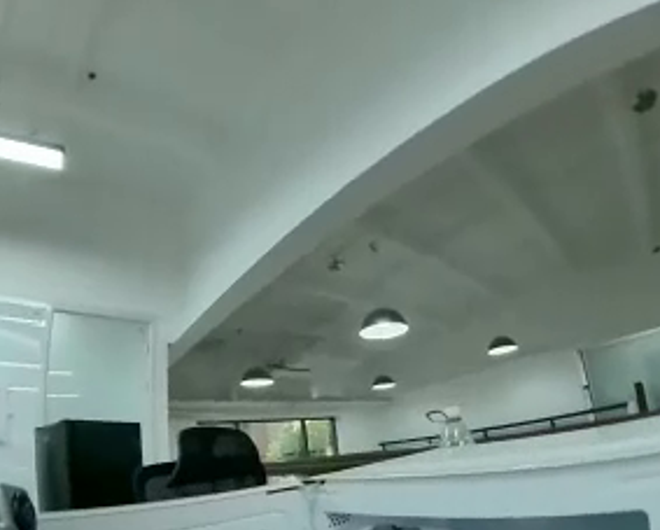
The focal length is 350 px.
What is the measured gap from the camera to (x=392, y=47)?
1.646 meters

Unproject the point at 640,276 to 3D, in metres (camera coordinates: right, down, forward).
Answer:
(3.925, -0.077, 3.525)

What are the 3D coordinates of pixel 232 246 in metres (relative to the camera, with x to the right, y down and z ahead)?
(-0.675, -0.139, 2.515)

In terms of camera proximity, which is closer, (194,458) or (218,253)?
(194,458)

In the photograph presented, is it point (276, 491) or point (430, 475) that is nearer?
point (430, 475)

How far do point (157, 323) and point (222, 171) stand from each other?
152.0cm

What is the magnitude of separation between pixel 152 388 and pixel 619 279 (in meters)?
5.523

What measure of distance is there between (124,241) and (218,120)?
5.125ft

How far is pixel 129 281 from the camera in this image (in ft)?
10.467

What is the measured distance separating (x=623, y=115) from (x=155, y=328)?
425.0cm

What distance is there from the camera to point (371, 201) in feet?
5.638

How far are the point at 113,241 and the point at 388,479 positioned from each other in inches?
141.64

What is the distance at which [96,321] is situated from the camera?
2962mm

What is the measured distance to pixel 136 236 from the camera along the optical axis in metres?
3.244

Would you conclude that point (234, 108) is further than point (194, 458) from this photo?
Yes

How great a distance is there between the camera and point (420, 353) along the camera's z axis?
526.4 centimetres

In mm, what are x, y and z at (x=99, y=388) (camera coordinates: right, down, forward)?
(-2040, 946, 2764)

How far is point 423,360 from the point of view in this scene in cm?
522.7

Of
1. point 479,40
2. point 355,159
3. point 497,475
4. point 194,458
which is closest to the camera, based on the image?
point 497,475

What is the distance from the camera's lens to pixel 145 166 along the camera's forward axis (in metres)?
2.668

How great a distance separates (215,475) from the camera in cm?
101.4

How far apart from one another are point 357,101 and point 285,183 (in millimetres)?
612

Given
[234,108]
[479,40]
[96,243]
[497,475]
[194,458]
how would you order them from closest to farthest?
1. [497,475]
2. [194,458]
3. [479,40]
4. [234,108]
5. [96,243]
